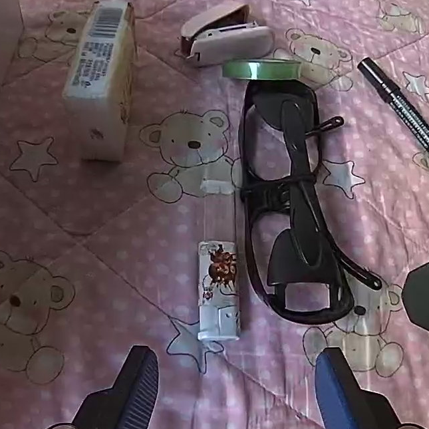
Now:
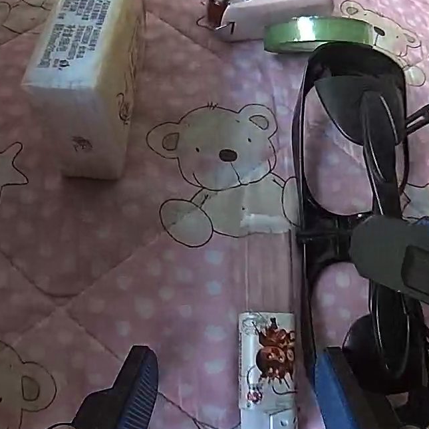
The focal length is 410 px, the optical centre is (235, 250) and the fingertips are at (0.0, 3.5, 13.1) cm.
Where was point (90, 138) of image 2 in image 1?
[102, 131]
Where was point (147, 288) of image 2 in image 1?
[139, 228]
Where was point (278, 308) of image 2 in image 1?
[225, 239]
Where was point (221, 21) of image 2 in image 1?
[190, 52]
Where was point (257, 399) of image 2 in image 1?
[209, 297]
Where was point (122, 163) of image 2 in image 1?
[122, 150]
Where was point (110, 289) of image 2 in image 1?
[114, 229]
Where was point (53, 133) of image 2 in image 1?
[77, 130]
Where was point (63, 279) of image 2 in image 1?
[82, 224]
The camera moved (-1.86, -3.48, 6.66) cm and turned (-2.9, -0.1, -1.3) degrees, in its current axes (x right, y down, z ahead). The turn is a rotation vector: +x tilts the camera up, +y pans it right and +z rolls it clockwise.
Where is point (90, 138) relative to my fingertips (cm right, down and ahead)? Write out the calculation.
In image 1: (102, 131)
Lens distortion: too large to triangulate
Depth ≈ 11.6 cm
Right of the camera ≈ -4.4 cm
Down from the camera ≈ -3.4 cm
Offset = (right, down, depth) - fingertips = (-4.4, -3.4, 11.6) - (0.0, 3.5, 13.1) = (-4.4, -6.9, -1.5) cm
Would the fingertips close on that exact spot? no
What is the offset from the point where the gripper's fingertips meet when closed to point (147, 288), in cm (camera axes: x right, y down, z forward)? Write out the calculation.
In image 1: (139, 228)
Lens distortion: small
Corrected for the turn = (139, 228) rotated by (2.9, 0.1, 1.3) degrees = (140, 205)
Parallax in y = 205 - 288 = -83 px
Pixels from centre = 205 - 250 = -45 px
Depth = (focal length × move down - pixels from centre × move ahead) / parallax = (410 × (-3.48) - (-45) × 6.66) / (-83) = (-1426.8 - (-299.7)) / (-83) = -1127.1 / (-83) = 13.6 cm
Right of the camera = (x - centre x) × depth / focal length = (147 - 235) × 13.6 / 410 = -2.9 cm
Down from the camera = (y - centre y) × depth / focal length = (288 - 250) × 13.6 / 410 = 1.3 cm
Offset = (right, down, depth) - fingertips = (-2.9, 1.3, 13.6) - (0.0, 3.5, 13.1) = (-2.9, -2.2, 0.5) cm
Would the fingertips close on that exact spot? no
